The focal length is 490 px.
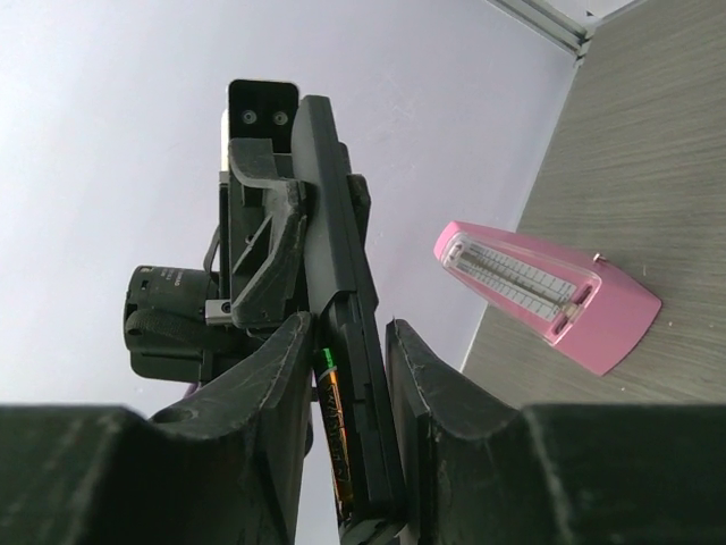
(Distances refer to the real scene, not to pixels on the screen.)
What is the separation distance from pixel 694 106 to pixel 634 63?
14.9cm

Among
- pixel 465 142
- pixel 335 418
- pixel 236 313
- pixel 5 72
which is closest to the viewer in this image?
pixel 335 418

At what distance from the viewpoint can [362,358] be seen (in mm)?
124

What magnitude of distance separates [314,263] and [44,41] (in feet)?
2.175

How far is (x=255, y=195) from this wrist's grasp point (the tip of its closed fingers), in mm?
109

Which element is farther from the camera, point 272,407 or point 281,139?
point 281,139

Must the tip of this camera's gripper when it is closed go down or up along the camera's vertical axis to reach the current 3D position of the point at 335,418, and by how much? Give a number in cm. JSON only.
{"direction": "down", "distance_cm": 2.0}

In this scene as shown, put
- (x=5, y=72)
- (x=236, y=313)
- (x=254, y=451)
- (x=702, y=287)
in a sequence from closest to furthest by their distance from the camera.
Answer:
(x=254, y=451) < (x=236, y=313) < (x=702, y=287) < (x=5, y=72)

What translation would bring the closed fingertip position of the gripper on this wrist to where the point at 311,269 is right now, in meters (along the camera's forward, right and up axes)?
(0.009, -0.012, 0.018)

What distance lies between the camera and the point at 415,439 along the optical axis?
7.5 centimetres

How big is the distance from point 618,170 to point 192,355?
513 mm

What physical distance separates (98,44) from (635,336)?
2.343 feet

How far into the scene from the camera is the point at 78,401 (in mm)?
648

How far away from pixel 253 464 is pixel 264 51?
713mm

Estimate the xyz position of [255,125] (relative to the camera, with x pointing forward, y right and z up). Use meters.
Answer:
(0.284, -0.062, 0.085)

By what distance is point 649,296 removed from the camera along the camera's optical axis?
45.2 centimetres

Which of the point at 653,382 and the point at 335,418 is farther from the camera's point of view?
the point at 653,382

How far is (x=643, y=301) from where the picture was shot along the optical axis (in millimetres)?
449

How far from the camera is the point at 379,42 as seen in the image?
2.376 ft

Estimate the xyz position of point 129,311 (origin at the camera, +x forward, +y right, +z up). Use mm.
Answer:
(297, -142, -24)

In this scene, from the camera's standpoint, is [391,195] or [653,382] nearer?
[653,382]

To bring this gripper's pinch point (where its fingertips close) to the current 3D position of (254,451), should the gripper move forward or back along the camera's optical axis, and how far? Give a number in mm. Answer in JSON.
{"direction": "back", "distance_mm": 86}

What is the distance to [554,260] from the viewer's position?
1.474 feet

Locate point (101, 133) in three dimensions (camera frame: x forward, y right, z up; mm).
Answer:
(634, -342, 182)

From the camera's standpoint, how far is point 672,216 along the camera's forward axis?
478mm

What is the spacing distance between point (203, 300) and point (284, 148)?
0.105 m

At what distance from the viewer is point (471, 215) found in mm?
781
